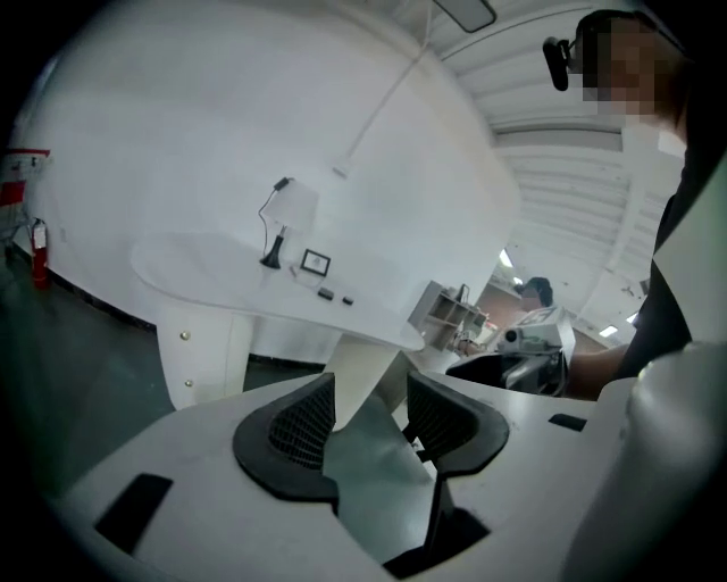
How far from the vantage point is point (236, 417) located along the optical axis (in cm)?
5.3

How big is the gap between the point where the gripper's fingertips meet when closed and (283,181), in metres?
0.722

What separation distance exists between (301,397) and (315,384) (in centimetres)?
1.7

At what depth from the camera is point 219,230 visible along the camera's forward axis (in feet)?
2.194

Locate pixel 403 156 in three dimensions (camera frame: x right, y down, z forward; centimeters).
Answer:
(22.6, -80.6, 86.3)

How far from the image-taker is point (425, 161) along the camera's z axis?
0.921 meters

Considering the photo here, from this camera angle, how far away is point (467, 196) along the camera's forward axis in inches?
44.97

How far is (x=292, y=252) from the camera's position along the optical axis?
0.871 metres

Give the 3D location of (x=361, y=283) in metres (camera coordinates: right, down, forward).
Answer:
(-0.028, -0.045, 1.106)

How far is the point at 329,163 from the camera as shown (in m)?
0.753

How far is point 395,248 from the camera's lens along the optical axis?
1.098 meters

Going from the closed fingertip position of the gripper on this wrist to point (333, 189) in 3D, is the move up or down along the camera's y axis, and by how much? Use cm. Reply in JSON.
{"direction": "up", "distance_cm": 58.6}

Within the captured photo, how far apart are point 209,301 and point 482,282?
6.794ft

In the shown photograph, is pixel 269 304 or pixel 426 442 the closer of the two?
pixel 426 442

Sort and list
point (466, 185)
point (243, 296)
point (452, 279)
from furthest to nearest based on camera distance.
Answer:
point (452, 279), point (466, 185), point (243, 296)

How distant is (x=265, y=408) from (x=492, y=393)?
10.7cm

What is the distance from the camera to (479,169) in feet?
3.549

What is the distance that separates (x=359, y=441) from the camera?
0.833m

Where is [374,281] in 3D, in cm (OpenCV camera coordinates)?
(5.4, -6.1, 113.6)

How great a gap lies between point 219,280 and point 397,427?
53.81 inches

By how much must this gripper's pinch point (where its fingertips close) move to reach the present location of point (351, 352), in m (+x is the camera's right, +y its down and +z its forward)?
(-0.070, 0.213, 0.594)

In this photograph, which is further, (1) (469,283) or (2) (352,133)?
(1) (469,283)

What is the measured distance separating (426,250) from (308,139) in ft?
3.320

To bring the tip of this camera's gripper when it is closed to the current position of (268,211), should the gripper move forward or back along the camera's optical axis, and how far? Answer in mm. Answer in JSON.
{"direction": "forward", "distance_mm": 475}

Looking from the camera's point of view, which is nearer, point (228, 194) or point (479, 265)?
point (228, 194)

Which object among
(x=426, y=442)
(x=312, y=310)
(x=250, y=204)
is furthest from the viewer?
(x=250, y=204)

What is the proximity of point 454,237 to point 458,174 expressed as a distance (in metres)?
0.482
